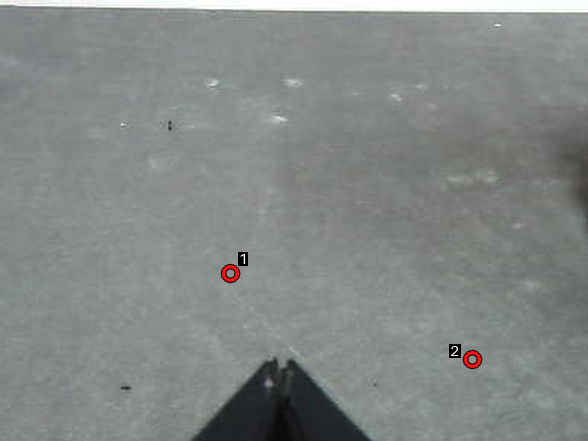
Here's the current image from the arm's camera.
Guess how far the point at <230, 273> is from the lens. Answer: 342 millimeters
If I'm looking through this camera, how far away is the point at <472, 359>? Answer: 299 millimeters
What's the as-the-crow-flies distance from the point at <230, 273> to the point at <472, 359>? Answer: 121 millimeters
